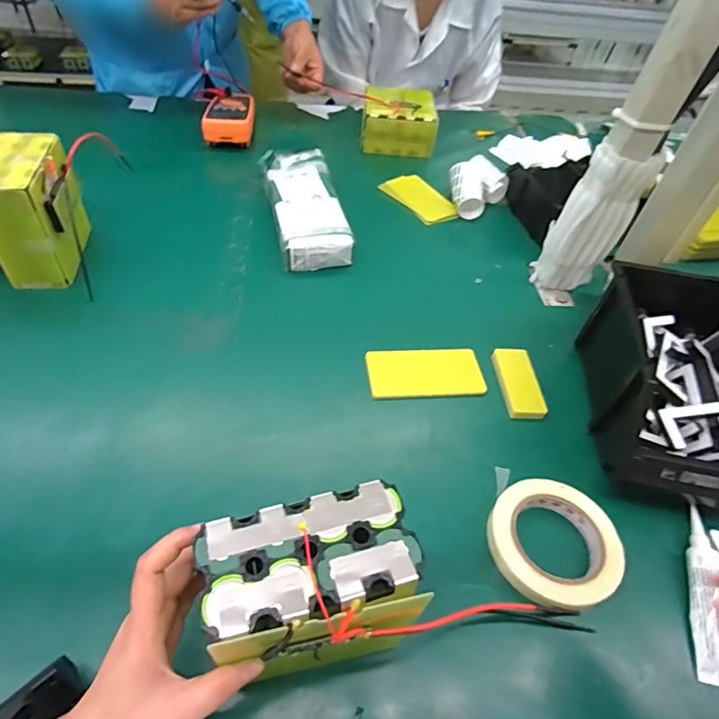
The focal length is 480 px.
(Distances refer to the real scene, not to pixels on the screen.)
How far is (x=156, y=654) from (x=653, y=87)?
2.214 ft

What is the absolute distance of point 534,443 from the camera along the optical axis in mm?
534

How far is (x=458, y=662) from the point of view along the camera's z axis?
0.388 meters

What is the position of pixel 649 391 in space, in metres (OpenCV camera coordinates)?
(0.267, 0.030, 0.456)

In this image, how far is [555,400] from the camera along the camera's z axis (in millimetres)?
578

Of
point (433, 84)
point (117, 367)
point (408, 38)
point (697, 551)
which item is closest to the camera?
point (697, 551)

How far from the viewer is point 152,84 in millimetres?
1026

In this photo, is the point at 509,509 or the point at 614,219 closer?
the point at 509,509

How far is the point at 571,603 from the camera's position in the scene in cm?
40.5

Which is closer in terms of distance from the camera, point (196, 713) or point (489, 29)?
point (196, 713)

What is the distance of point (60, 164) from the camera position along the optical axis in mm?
611

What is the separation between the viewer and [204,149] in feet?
3.025

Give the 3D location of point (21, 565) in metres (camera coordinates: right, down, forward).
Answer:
(-0.298, 0.182, 0.403)

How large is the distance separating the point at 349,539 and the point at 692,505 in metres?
0.378

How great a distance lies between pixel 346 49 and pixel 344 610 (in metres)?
1.255

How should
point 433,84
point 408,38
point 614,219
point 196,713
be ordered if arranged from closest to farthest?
point 196,713
point 614,219
point 408,38
point 433,84

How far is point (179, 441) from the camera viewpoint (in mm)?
505

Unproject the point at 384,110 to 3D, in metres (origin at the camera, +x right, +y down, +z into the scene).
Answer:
(0.045, -0.470, 0.918)

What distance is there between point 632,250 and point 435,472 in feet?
1.510

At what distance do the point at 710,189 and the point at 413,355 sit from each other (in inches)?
16.75

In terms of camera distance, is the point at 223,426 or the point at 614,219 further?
the point at 614,219

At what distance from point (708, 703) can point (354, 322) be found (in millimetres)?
497

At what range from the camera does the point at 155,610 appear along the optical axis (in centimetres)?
28.5
